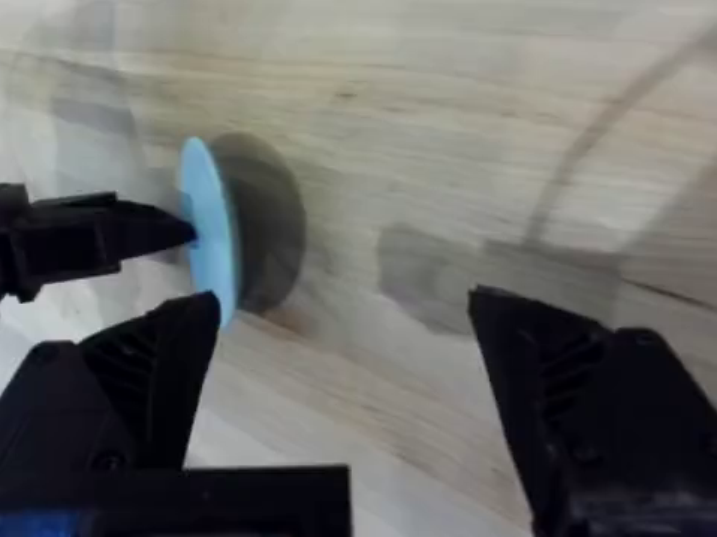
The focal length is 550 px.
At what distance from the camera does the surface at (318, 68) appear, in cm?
29.4 centimeters
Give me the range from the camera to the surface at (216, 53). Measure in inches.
13.1 inches
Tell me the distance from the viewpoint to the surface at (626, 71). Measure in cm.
21.7 centimeters
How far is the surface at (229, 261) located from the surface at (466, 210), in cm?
12.9 centimeters
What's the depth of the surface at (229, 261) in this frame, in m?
0.299 meters
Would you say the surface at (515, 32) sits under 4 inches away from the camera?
no
